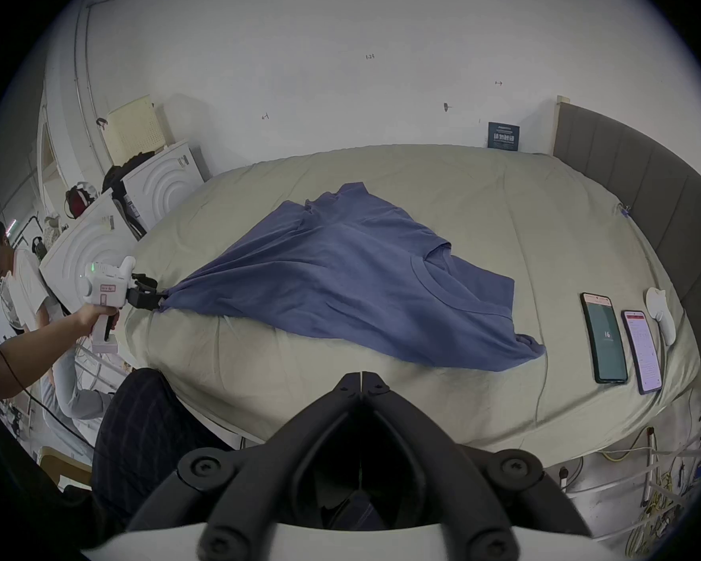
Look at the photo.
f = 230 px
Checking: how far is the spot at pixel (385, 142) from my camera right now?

That's 103.0 cm.

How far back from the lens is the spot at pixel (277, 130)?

Approximately 108.2 cm.

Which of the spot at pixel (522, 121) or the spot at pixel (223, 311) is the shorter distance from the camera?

I'd say the spot at pixel (223, 311).

